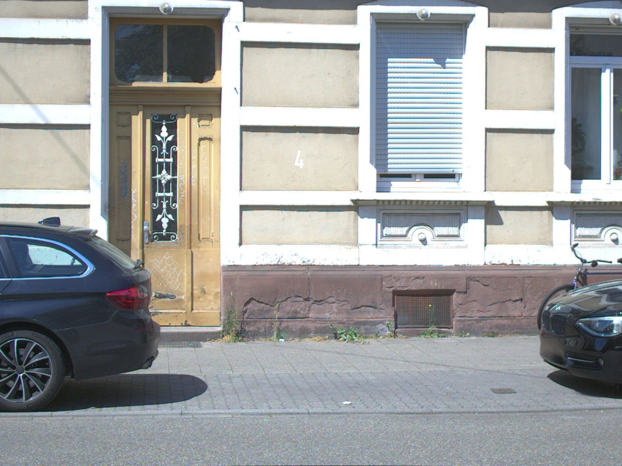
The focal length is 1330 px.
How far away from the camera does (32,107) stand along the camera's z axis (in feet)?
49.5

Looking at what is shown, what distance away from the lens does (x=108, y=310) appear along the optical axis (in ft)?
34.4

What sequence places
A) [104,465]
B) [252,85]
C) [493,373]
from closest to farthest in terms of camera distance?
[104,465], [493,373], [252,85]

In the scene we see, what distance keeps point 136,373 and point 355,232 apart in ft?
17.8

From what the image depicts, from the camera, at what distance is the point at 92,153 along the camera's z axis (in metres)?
15.2

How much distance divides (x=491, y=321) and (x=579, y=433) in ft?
19.3

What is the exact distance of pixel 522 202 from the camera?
621 inches

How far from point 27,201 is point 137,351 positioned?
5031 millimetres

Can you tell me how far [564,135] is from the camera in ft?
51.9

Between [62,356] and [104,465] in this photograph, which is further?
[62,356]

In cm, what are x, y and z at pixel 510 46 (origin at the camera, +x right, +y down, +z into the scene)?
(236, -219, 1571)

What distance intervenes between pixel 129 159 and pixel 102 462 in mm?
7711

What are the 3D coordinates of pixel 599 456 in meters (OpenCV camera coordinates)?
(1.85, 1.42, 8.52)

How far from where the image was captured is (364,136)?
1557cm

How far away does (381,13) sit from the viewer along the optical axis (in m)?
15.5

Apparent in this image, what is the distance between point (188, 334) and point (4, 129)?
3104 millimetres

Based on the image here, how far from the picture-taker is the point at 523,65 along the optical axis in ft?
51.7

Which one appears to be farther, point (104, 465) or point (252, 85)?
point (252, 85)

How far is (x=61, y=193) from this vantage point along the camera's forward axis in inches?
596

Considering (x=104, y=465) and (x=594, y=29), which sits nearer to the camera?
(x=104, y=465)

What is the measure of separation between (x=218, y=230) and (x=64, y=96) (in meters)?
2.34

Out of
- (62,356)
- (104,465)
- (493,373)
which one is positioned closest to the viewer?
(104,465)

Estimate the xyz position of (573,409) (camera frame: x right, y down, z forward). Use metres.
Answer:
(2.15, 1.44, 10.91)
